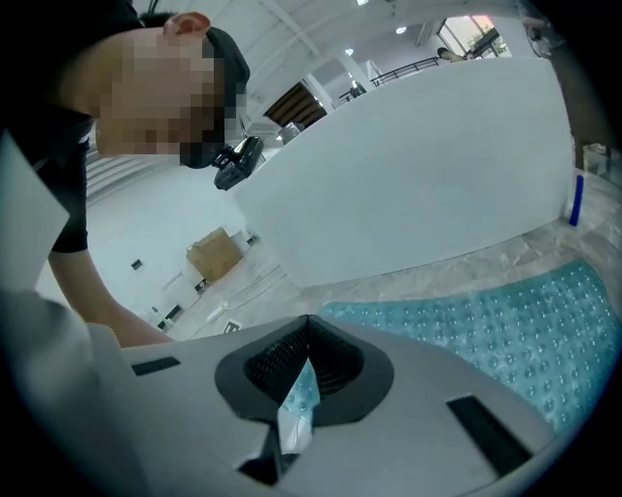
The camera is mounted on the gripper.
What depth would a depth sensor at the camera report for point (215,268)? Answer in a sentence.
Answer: In camera coordinates, point (215,268) has a depth of 2.15 m.
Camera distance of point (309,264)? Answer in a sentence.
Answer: Relative to the camera, point (309,264) sits at a depth of 0.66 m.
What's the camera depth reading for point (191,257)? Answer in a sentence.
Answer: Point (191,257) appears at a camera distance of 2.20 m.
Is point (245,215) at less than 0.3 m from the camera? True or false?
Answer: false
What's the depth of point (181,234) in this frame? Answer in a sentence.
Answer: The camera depth at point (181,234) is 2.34 m.
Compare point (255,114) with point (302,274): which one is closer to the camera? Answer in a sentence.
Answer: Measured from the camera, the closer of point (255,114) and point (302,274) is point (302,274).
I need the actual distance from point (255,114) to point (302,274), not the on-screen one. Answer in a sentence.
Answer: As the crow flies, point (255,114) to point (302,274) is 4.28 m.
